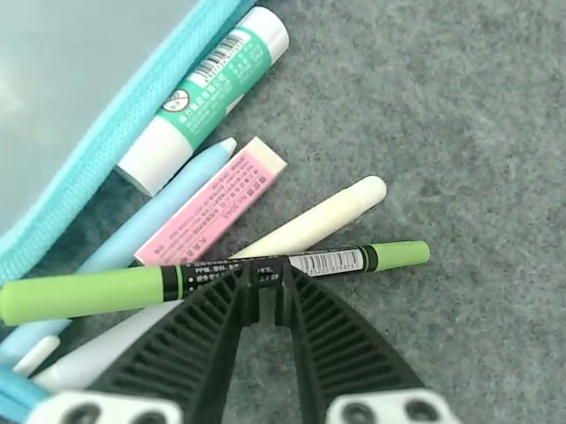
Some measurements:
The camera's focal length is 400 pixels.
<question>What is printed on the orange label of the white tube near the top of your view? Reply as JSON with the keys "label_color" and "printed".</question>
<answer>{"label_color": "green, not orange", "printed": "a barcode, small characters and a round prohibition symbol"}</answer>
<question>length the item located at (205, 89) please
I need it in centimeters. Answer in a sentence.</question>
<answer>Measured end to end, the item located at (205, 89) is approximately 8.6 cm.</answer>
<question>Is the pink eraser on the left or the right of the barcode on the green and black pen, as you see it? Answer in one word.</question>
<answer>Left</answer>
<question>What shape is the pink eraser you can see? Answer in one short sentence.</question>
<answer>It is a long, thin rectangular block.</answer>
